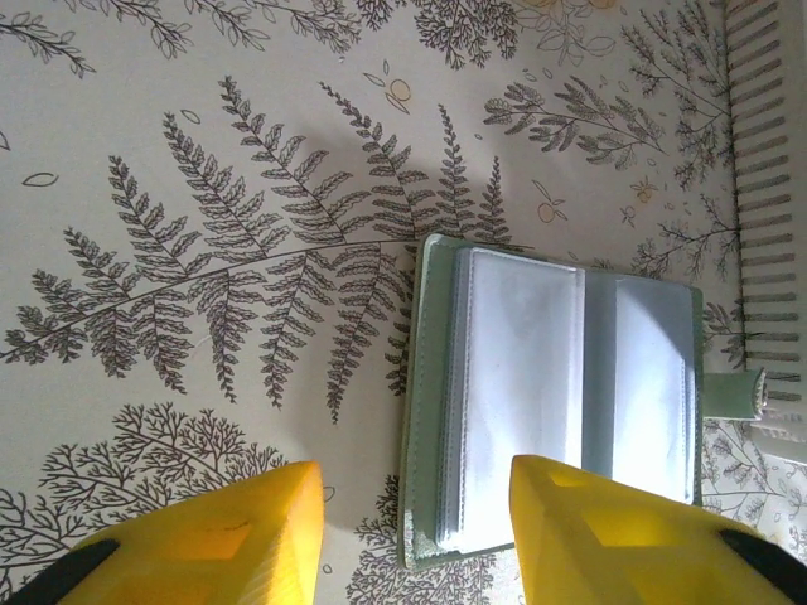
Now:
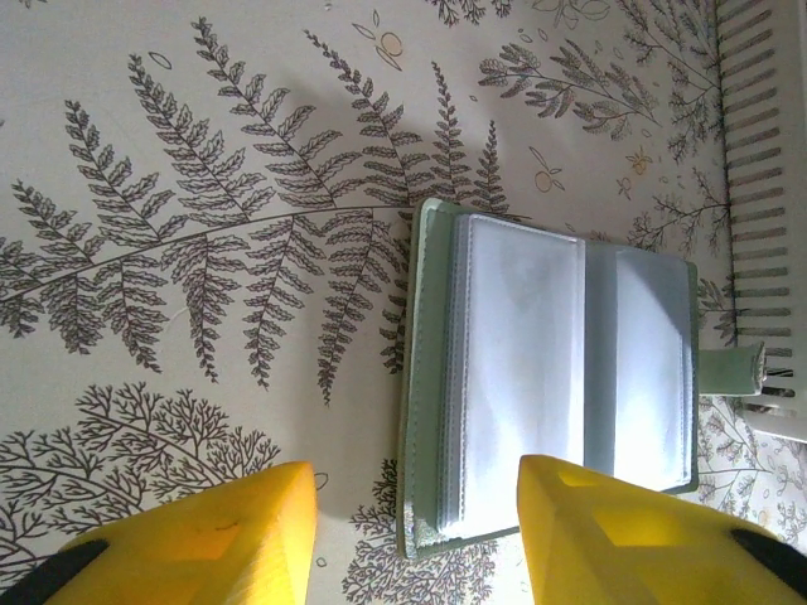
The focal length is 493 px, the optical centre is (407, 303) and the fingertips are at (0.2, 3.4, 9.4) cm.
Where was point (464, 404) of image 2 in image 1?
[464, 426]
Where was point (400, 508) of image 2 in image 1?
[401, 521]
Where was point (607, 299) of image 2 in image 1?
[606, 325]
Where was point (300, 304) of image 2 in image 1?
[312, 332]
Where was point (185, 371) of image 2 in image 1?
[208, 392]
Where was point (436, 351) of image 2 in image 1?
[437, 375]
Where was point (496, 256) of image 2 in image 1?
[496, 286]
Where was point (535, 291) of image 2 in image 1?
[534, 319]
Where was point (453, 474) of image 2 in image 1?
[451, 491]
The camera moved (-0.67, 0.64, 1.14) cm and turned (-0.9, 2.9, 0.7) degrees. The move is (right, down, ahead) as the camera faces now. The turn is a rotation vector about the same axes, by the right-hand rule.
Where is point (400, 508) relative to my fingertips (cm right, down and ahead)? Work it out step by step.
Same point in image 1: (401, 521)
Lens distortion: small
Corrected for the turn = (401, 521) rotated by (0.9, -2.9, -0.7) degrees = (379, 512)
Parallax in x = 379 - 400 = -21 px
Pixels from centre = 379 - 407 = -28 px
Depth = (focal length * move right - pixels from centre * move ahead) / parallax = (493 * (-0.67) - (-28) * 1.14) / (-21) = (-330.31 - (-31.92)) / (-21) = -298.39 / (-21) = 14.2 cm
Right of the camera = (x - centre x) * depth / focal length = (400 - 407) * 14.2 / 493 = -0.2 cm
Down from the camera = (y - centre y) * depth / focal length = (508 - 303) * 14.2 / 493 = 5.9 cm
From the fingertips = (right, down, depth) - fingertips = (-0.2, 5.9, 14.2) - (0.2, 3.4, 9.4) = (-0.4, 2.5, 4.8) cm
Between the fingers? no
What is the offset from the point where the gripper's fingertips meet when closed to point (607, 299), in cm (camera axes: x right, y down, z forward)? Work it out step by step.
Same point in image 1: (606, 325)
Lens distortion: small
Corrected for the turn = (606, 325) rotated by (0.9, -2.9, -0.7) degrees = (578, 315)
Parallax in x = 578 - 607 = -29 px
Pixels from centre = 578 - 407 = 171 px
Depth = (focal length * move right - pixels from centre * move ahead) / parallax = (493 * (-0.67) - 171 * 1.14) / (-29) = (-330.31 - 194.94) / (-29) = -525.25 / (-29) = 18.1 cm
Right of the camera = (x - centre x) * depth / focal length = (607 - 407) * 18.1 / 493 = 7.3 cm
Down from the camera = (y - centre y) * depth / focal length = (299 - 303) * 18.1 / 493 = -0.1 cm
From the fingertips = (right, down, depth) - fingertips = (7.3, -0.1, 18.1) - (0.2, 3.4, 9.4) = (7.1, -3.5, 8.7) cm
Between the fingers? no
